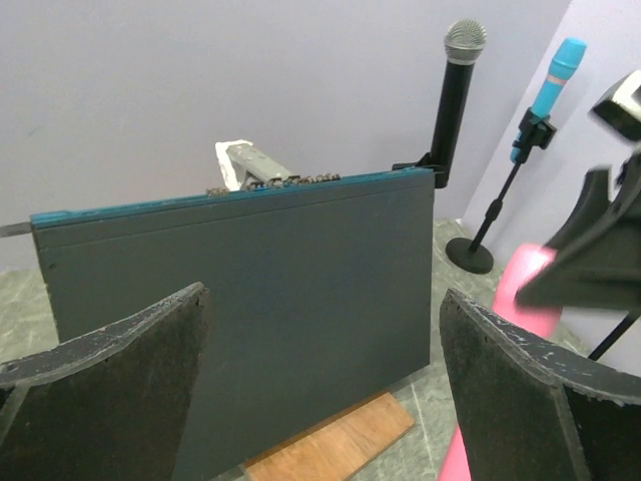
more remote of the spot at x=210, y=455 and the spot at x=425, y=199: The spot at x=425, y=199.
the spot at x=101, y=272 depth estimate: 0.353 m.
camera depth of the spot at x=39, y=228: 0.325 m.
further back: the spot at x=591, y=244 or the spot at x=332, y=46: The spot at x=332, y=46.
